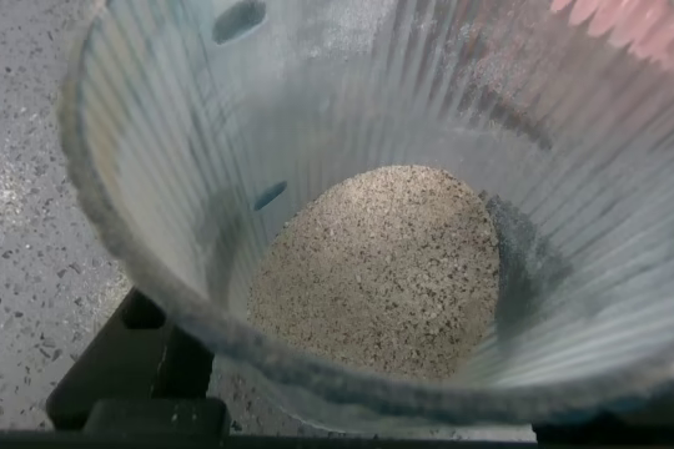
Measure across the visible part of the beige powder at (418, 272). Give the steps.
Real size ≈ 8.4 cm
Endpoints: (275, 239), (496, 291)
Apparent size = √((496 - 275)² + (291 - 239)²) = 227 px
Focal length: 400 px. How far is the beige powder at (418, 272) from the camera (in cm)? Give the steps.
Depth = focal length × real size / apparent size = 400 × 8.4 / 227 = 14.8 cm
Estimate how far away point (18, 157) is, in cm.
17.9
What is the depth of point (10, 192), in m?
0.171
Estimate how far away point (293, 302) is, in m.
0.145
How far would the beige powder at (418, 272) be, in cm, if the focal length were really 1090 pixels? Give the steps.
Depth = focal length × real size / apparent size = 1090 × 8.4 / 227 = 40.3 cm
